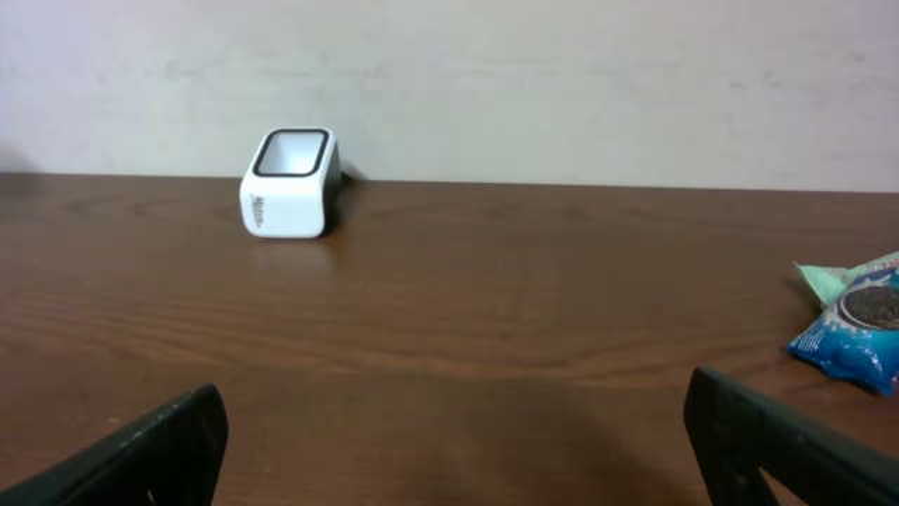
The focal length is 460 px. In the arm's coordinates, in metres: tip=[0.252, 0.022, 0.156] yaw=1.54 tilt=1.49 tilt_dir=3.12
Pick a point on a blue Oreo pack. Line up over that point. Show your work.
Blue Oreo pack: at (847, 343)
Going straight down, the gripper lands: below the picture
Gap right in the picture ≈ 0.273 m
Gap up in the picture ≈ 0.177 m
Picture right, in the arm's axes = (cos(yaw), sin(yaw)) = (cos(1.54), sin(1.54)) = (0.031, 1.000)
Picture up, in the arm's axes = (-sin(yaw), cos(yaw)) = (-1.000, 0.031)
Move = gap right · picture right + gap up · picture up = 0.273 · (0.031, 1.000) + 0.177 · (-1.000, 0.031) = (-0.169, 0.278) m
New position = tip + move = (0.252, 0.022) + (-0.169, 0.278) = (0.083, 0.300) m
Distance to move = √((-0.169)² + 0.278²) = 0.325 m
Already lined up (within 0.02 m)? 0.325 ≥ 0.02, so no
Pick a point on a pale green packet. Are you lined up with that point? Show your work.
Pale green packet: at (829, 280)
Going straight down, the gripper lands: below the picture
Gap right in the picture ≈ 0.312 m
Gap up in the picture ≈ 0.253 m
Picture right, in the arm's axes = (cos(yaw), sin(yaw)) = (cos(1.54), sin(1.54)) = (0.031, 1.000)
Picture up, in the arm's axes = (-sin(yaw), cos(yaw)) = (-1.000, 0.031)
Move = gap right · picture right + gap up · picture up = 0.312 · (0.031, 1.000) + 0.253 · (-1.000, 0.031) = (-0.243, 0.320) m
New position = tip + move = (0.252, 0.022) + (-0.243, 0.320) = (0.009, 0.342) m
Distance to move = √((-0.243)² + 0.320²) = 0.402 m
Lined up (within 0.02 m)? 0.402 ≥ 0.02, so no
